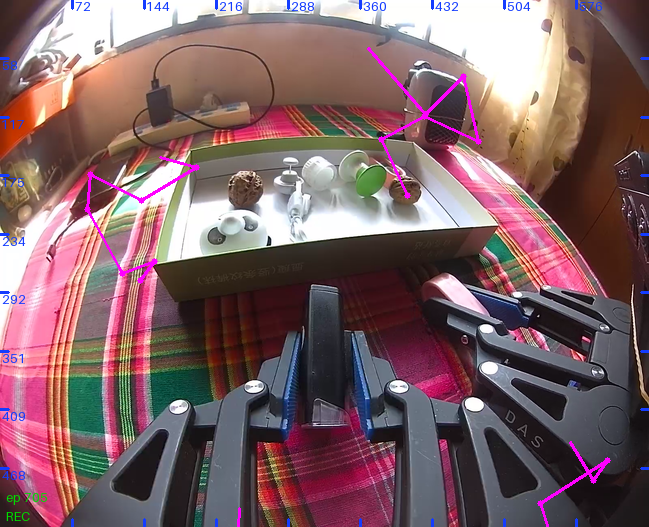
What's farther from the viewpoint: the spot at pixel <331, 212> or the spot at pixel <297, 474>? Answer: the spot at pixel <331, 212>
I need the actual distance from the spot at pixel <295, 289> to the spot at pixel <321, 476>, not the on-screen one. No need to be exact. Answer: about 106 mm
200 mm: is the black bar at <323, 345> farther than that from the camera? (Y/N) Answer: N
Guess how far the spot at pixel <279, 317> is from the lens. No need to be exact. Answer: about 137 mm
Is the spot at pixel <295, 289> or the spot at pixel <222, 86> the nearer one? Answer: the spot at pixel <295, 289>
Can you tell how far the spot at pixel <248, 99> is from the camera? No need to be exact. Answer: about 395 mm
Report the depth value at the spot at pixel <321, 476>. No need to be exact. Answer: about 87 mm
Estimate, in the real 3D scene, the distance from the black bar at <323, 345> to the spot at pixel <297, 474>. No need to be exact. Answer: about 65 mm
